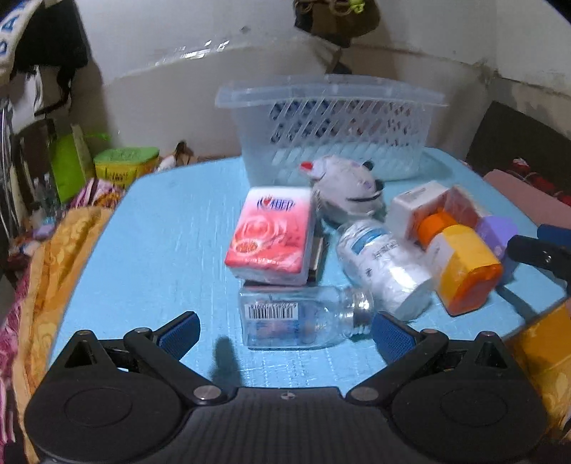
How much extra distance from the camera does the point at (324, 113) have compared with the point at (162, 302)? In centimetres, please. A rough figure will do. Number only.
4
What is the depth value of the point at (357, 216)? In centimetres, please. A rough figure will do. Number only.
23
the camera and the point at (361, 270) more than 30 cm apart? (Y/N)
N
